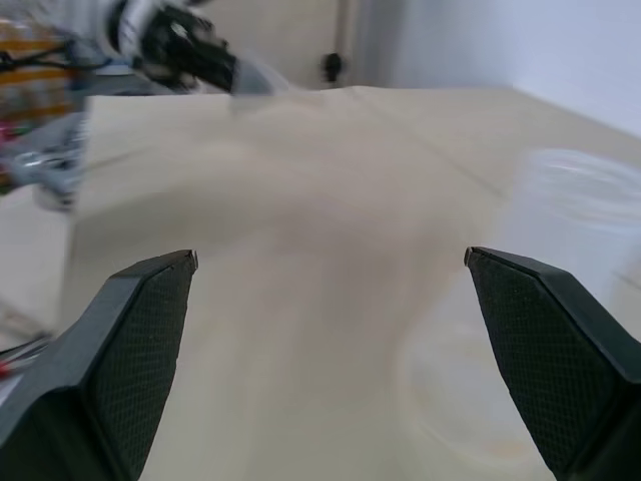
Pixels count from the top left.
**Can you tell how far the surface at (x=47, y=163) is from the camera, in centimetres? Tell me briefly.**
From the viewpoint of this photo, the surface at (x=47, y=163) is 83.4 cm away.

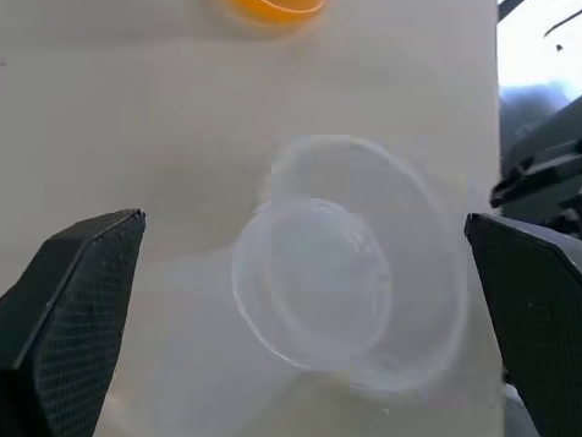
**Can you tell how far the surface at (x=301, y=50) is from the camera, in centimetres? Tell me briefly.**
From the viewpoint of this photo, the surface at (x=301, y=50) is 35.0 cm away.

